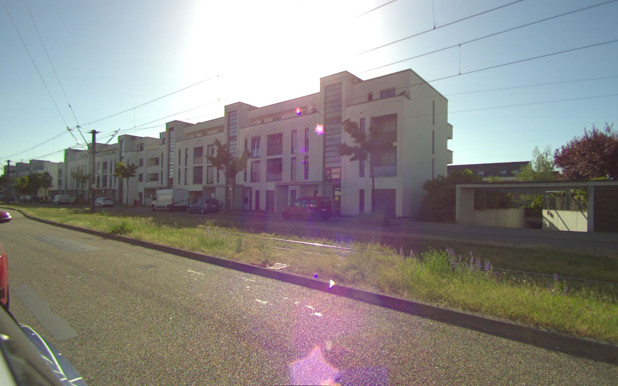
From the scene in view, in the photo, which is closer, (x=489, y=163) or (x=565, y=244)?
(x=565, y=244)

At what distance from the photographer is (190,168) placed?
154 ft

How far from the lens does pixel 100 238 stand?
11159 mm

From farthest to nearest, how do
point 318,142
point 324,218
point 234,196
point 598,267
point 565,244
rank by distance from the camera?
point 234,196 > point 318,142 > point 324,218 > point 565,244 > point 598,267

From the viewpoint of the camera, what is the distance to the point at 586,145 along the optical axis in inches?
886

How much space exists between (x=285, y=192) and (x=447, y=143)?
1877 cm

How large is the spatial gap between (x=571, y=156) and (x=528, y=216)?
1311cm

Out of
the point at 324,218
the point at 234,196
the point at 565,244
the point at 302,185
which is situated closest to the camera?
the point at 565,244

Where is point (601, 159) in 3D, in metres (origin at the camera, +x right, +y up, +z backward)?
(19.28, 2.03, -20.86)

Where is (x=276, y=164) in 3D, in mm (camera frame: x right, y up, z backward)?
(-3069, 2965, -35326)

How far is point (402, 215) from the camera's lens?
85.4ft

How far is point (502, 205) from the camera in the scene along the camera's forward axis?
96.2 feet

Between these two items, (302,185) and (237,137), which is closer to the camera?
(302,185)

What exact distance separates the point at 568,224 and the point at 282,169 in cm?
2505

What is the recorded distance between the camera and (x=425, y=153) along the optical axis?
98.6ft

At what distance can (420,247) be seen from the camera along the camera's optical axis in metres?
10.5

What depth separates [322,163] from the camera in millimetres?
31304

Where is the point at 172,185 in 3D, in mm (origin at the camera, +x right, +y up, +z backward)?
(-20372, 918, -49789)

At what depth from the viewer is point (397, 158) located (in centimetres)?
2634

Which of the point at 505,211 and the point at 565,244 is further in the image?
the point at 505,211

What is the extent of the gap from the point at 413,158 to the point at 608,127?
41.6ft

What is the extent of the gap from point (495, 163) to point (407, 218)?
5311cm

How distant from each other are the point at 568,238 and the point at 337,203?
59.5ft
